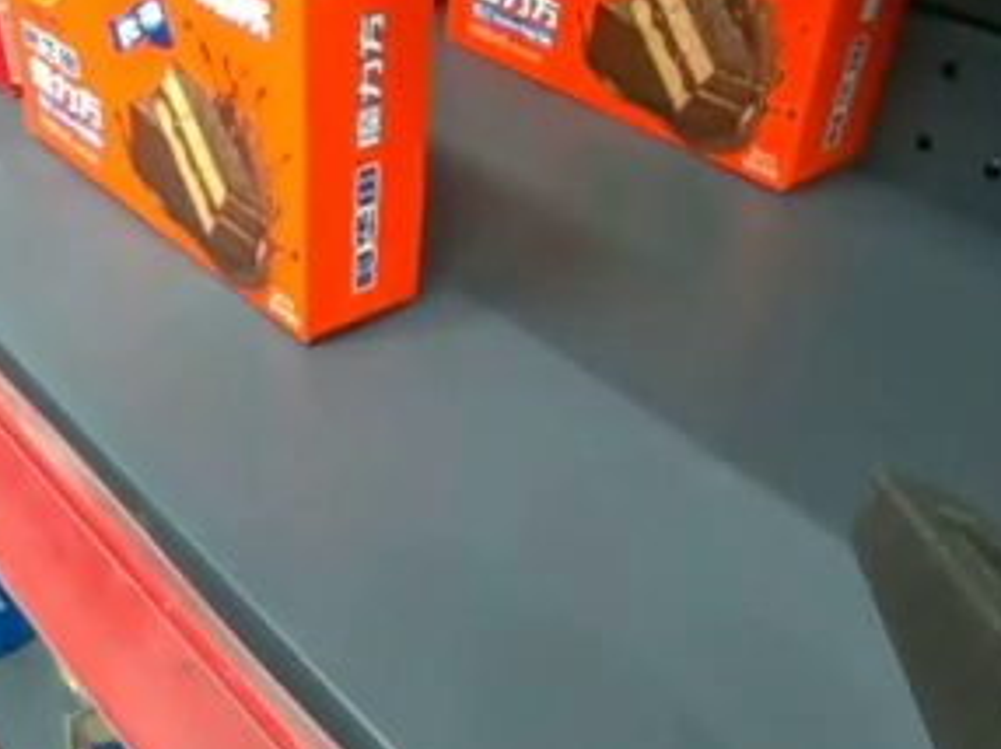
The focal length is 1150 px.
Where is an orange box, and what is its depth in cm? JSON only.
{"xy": [705, 12], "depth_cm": 41.1}
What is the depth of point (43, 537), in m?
0.336
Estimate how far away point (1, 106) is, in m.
0.455
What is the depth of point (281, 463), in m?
0.306
